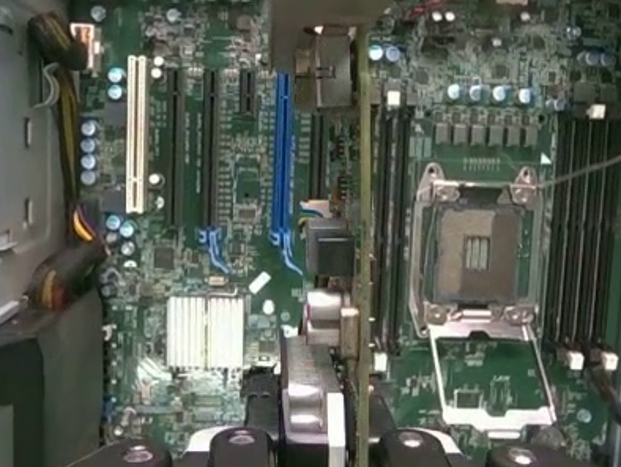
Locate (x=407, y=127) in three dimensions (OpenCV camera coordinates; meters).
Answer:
(0.054, -0.060, 0.350)

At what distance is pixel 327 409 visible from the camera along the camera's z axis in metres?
0.12

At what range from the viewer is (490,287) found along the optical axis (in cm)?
37.1

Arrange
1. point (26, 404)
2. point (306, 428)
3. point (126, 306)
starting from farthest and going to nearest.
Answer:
1. point (126, 306)
2. point (26, 404)
3. point (306, 428)

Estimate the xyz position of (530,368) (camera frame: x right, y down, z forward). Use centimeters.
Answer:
(13.1, 8.0, 38.2)

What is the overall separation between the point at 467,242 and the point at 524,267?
1.50 inches

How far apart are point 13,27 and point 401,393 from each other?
28.5 cm

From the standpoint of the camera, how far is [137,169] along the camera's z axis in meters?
0.33

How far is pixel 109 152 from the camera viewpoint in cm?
34.2

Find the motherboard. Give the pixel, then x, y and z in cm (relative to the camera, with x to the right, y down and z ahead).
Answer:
[223, 268], at (-4.9, 2.0, 34.6)

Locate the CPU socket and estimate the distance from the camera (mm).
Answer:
(472,253), 369 mm

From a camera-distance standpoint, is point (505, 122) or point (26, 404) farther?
point (505, 122)

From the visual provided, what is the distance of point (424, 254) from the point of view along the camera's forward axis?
14.40 inches

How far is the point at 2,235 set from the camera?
259 mm

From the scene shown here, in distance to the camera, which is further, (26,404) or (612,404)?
(612,404)

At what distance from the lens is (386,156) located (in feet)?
1.17

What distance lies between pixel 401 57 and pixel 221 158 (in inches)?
4.59

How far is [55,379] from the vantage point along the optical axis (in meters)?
0.26

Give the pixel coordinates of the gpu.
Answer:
(361, 268)

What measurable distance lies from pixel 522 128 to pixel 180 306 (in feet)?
0.72
